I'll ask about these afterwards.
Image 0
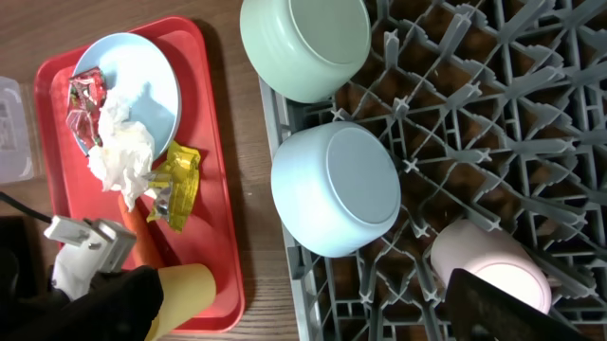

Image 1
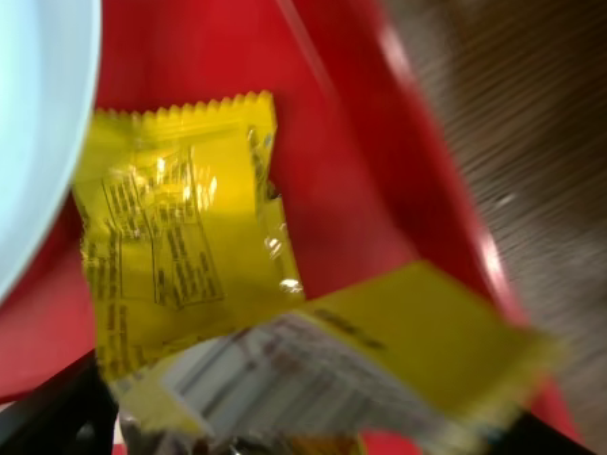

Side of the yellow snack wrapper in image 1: left.
